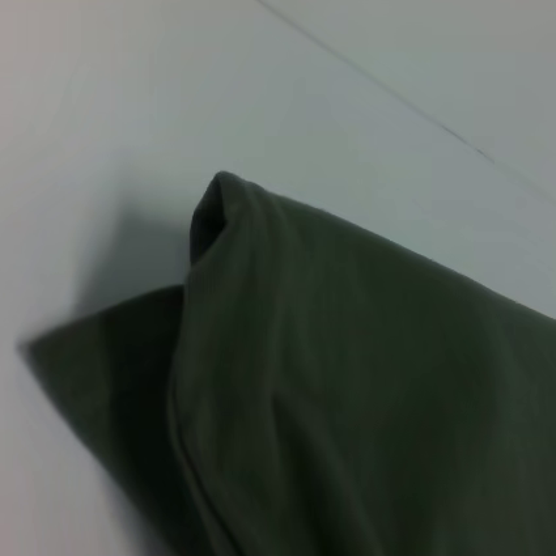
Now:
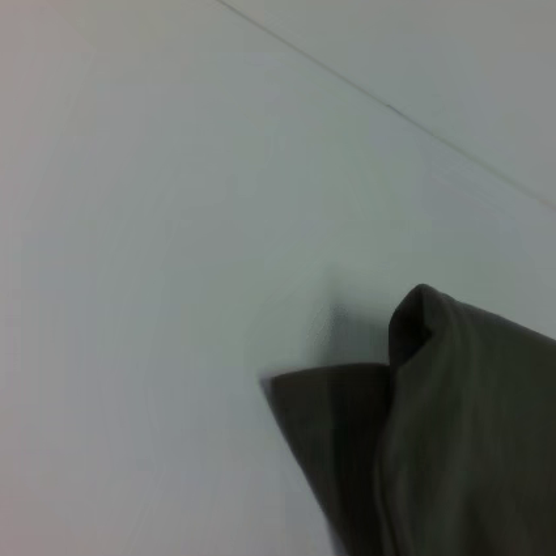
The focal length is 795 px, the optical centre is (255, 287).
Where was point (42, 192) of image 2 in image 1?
out of view
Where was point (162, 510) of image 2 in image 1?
out of view
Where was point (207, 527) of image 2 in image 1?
out of view
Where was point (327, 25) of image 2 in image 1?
out of view
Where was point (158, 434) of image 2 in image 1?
out of view
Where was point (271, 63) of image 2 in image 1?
out of view
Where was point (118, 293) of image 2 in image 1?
out of view
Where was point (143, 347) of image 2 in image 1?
out of view
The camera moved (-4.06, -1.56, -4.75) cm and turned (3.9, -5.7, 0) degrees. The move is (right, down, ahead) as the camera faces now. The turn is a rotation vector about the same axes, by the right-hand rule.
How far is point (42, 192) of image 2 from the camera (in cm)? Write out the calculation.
Match in image 1: out of view, so can't triangulate
Depth by eye ~ 22.0 cm
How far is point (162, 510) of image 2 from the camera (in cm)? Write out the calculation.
Match in image 1: out of view, so can't triangulate
Depth by eye ~ 19.4 cm
